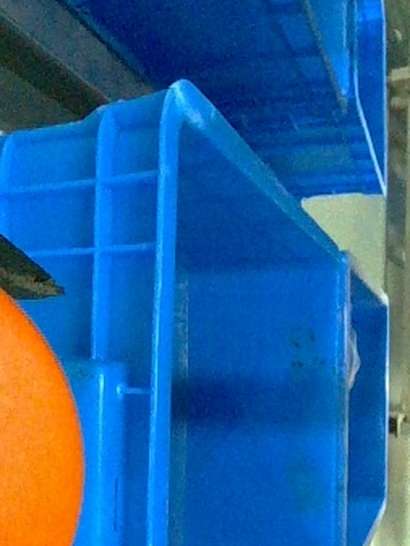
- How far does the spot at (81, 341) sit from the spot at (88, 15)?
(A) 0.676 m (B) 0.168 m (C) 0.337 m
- (C) 0.337 m
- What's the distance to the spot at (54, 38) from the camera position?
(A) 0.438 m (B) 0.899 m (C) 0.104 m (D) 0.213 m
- (A) 0.438 m
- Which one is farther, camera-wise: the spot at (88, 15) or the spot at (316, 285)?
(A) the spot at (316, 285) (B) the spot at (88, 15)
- (A) the spot at (316, 285)
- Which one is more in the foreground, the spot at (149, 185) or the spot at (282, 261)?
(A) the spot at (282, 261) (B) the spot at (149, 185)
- (B) the spot at (149, 185)
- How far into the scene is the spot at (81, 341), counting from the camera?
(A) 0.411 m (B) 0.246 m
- (B) 0.246 m
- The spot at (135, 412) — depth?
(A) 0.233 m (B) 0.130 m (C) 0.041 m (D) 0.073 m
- (A) 0.233 m
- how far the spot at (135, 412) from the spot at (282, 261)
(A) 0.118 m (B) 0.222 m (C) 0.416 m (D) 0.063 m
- (C) 0.416 m
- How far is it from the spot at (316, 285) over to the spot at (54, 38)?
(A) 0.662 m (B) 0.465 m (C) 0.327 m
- (C) 0.327 m
